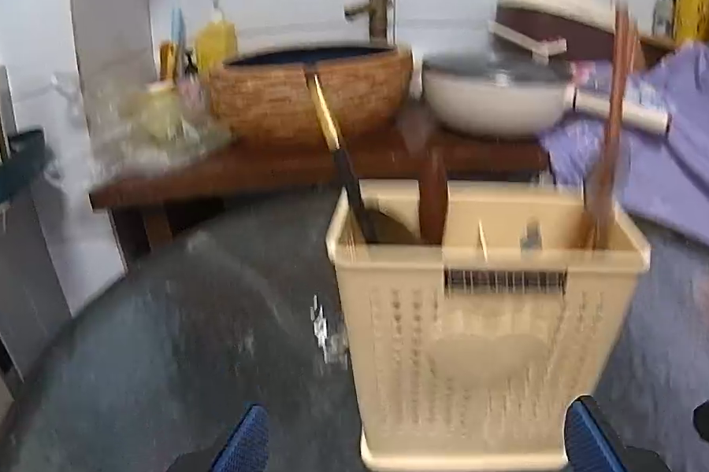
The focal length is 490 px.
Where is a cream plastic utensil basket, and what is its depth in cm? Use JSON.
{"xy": [479, 337], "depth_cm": 21.8}
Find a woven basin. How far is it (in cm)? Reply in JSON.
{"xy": [260, 96], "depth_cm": 69.9}
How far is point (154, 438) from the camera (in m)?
0.29
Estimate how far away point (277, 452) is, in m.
0.29
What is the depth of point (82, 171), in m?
0.69
